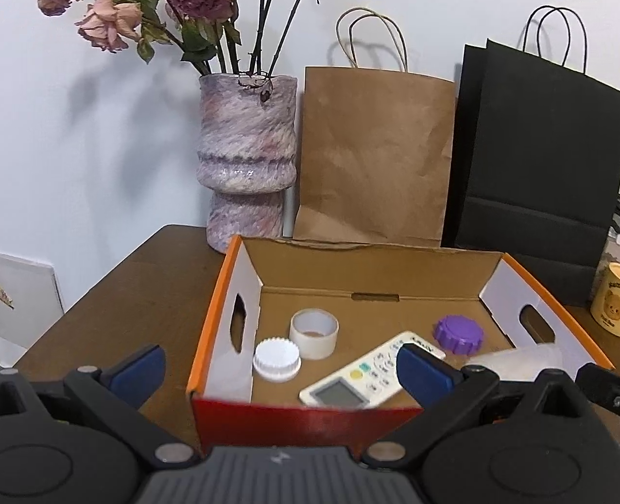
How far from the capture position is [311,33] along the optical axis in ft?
1.488

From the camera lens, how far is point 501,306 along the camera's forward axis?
388 millimetres

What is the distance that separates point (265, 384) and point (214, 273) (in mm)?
197

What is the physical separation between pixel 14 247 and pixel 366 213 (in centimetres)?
83.6

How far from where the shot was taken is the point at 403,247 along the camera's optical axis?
1.305 feet

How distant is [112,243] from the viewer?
639 millimetres

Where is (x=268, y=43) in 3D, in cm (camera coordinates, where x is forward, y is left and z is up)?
(46.5, 5.5, 30.4)

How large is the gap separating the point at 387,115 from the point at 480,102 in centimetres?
12.3

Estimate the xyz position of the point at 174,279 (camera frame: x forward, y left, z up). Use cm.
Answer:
(42.0, 16.5, -3.3)

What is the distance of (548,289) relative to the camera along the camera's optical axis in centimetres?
44.1

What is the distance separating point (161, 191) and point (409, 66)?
45.0 centimetres

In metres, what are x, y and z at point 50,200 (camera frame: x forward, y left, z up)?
(0.616, 0.544, 0.112)

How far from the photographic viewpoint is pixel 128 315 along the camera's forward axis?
344 mm

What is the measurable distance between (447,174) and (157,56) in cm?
47.6

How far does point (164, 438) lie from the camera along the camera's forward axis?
6.1 centimetres

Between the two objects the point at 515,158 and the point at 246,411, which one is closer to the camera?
the point at 246,411

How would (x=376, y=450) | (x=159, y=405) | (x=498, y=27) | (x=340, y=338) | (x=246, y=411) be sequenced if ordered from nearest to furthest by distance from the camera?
(x=376, y=450) < (x=246, y=411) < (x=159, y=405) < (x=340, y=338) < (x=498, y=27)

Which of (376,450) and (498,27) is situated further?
(498,27)

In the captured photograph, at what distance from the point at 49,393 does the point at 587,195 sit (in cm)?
56.0

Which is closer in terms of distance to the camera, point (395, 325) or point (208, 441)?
point (208, 441)

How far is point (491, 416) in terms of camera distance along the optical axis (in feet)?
0.275

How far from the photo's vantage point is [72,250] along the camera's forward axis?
2.167ft

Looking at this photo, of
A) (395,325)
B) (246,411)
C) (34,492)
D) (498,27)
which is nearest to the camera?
(34,492)
